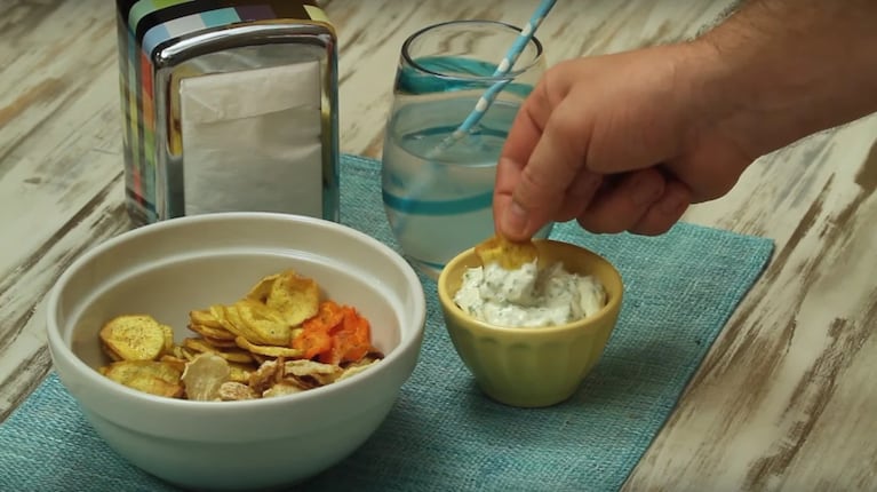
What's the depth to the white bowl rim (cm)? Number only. 93.0
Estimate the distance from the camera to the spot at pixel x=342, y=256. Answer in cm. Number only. 108.5
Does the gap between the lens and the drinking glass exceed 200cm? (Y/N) N
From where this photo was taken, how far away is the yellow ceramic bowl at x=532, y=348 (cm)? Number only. 103.2
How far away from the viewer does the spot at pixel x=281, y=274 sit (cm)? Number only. 108.3
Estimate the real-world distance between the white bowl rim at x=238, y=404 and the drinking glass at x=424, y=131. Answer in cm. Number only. 27.0
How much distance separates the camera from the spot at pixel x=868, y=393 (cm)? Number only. 108.1
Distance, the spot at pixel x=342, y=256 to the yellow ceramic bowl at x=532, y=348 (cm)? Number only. 11.4
